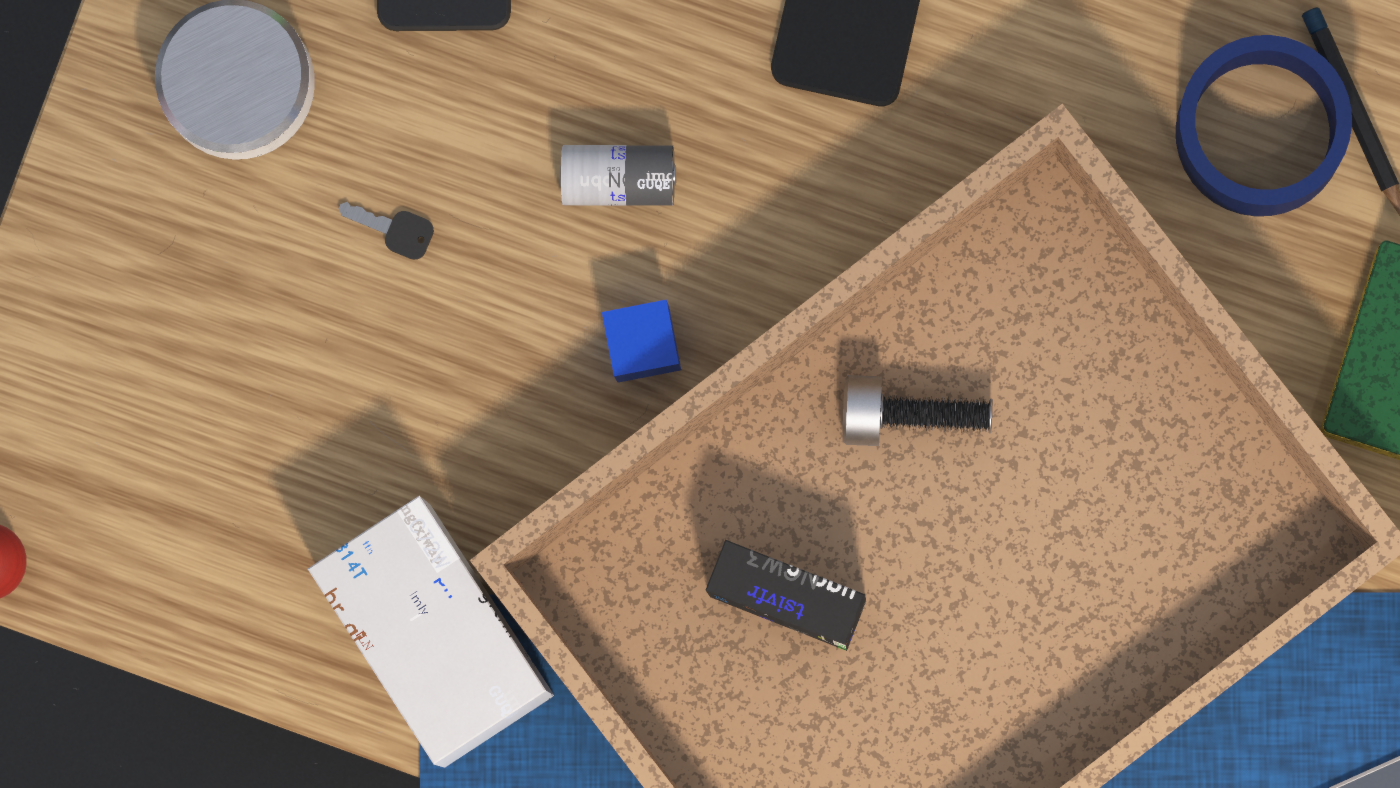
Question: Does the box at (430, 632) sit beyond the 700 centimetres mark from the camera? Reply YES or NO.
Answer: NO

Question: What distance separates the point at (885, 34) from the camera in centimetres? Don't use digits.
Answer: two hundred ninety-five centimetres

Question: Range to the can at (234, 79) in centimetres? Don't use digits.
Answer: two hundred ninety-three centimetres

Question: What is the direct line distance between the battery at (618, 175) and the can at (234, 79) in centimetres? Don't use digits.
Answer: twenty-two centimetres

